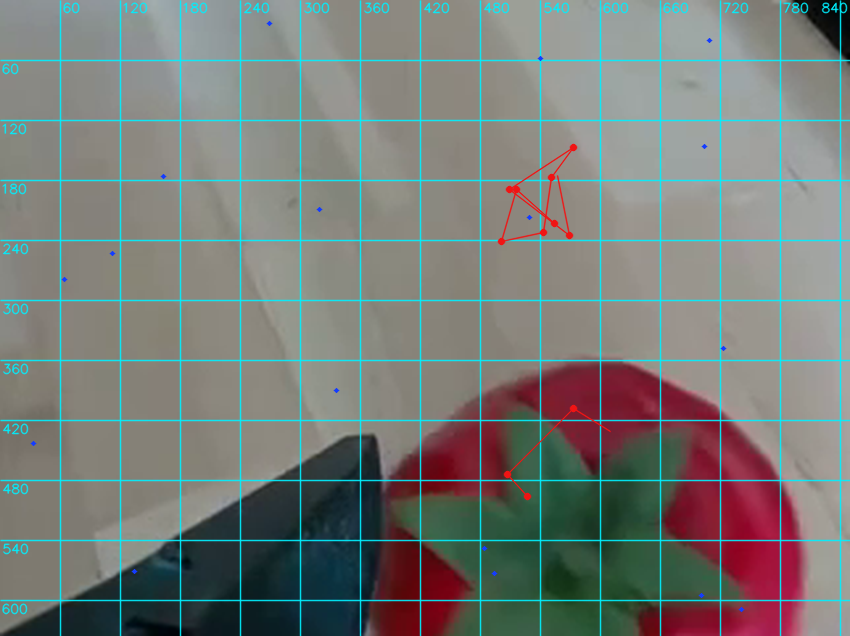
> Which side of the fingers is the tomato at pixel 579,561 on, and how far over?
0.2 inches to the left
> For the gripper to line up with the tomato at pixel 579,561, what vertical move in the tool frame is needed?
0.5 inches down
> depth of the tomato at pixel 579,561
4.5 inches
